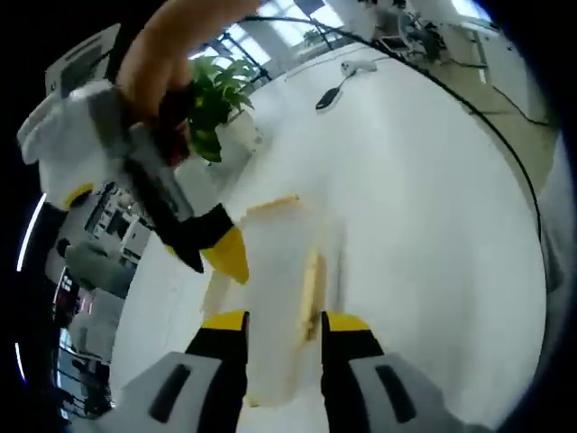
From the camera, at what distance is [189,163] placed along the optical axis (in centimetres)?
8.7

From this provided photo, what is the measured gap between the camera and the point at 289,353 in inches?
6.67

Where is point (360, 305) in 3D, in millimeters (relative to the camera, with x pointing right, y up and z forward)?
(71, -78, 162)

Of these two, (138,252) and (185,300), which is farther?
(138,252)

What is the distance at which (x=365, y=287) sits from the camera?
16.9cm

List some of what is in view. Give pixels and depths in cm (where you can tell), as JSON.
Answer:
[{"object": "clear plastic food container", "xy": [275, 298]}, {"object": "potted plant", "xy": [212, 99], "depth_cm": 34.3}]

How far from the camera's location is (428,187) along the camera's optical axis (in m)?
0.17

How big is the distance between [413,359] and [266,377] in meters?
0.15

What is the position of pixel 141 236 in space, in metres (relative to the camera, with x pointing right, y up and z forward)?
(-2.072, -0.182, 2.135)

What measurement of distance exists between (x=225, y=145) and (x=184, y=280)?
33.7 cm

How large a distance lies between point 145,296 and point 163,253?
165mm

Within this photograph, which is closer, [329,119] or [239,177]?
[329,119]

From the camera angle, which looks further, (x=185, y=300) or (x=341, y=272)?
(x=185, y=300)

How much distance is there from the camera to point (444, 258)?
13.2 centimetres

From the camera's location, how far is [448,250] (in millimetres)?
133

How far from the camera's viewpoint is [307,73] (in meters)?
0.79

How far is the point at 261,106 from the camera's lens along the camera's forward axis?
2.723 ft

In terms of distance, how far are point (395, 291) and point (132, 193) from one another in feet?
0.80
